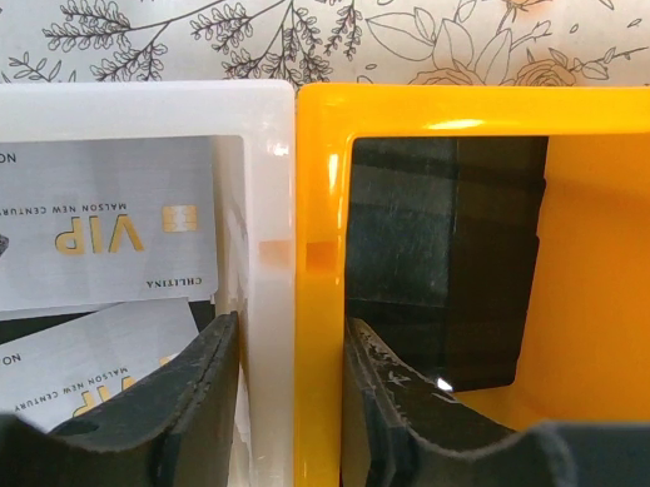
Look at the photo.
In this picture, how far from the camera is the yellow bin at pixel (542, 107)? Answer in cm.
Close to 11.9 cm.
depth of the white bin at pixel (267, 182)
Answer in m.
Roughly 0.111 m from the viewpoint.
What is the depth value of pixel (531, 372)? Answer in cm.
Somewhere near 21.7 cm.
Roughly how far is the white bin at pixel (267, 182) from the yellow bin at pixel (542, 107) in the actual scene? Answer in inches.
My estimate is 2.4 in.
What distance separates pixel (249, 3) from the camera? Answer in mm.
It's about 165 mm away.
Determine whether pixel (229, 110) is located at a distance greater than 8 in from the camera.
no
